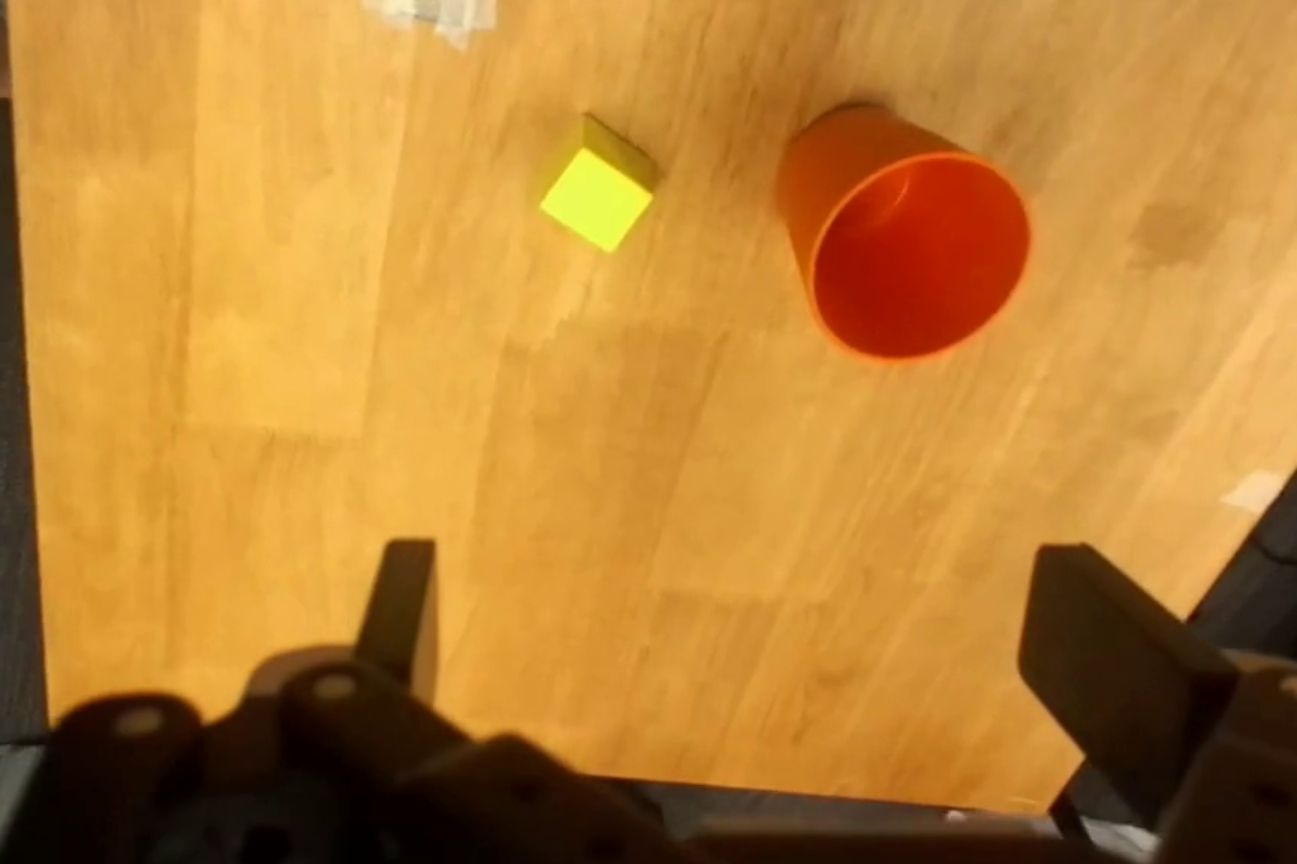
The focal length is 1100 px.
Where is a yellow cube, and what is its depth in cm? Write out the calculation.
Location: (607, 184)
Endpoints: (571, 230), (627, 143)
Size in pixels = sqrt((627 - 571)^2 + (230 - 143)^2) = 103 px
Real size ≈ 3.9 cm
Distance from the camera = focal length * real size / size in pixels = 1100 * 3.9 / 103 = 41.7 cm
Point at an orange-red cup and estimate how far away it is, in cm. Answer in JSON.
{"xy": [906, 217], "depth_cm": 43.5}
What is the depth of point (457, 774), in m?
0.093
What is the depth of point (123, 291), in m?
0.453
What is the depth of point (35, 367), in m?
0.472
